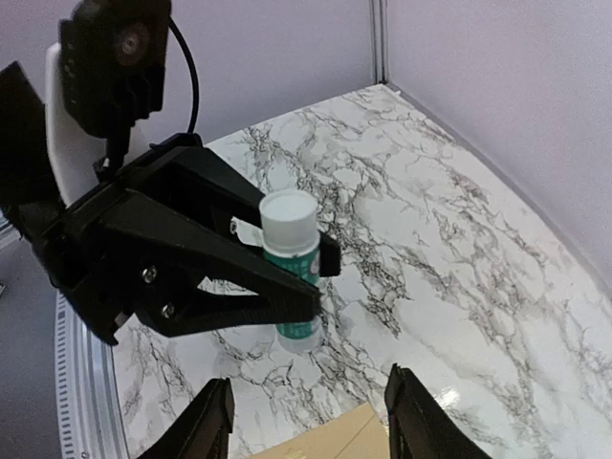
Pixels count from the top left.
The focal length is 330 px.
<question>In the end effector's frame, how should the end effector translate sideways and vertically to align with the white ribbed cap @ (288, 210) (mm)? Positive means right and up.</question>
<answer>-4, 47</answer>
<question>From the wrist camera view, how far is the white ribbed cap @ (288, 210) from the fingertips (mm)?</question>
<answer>58</answer>
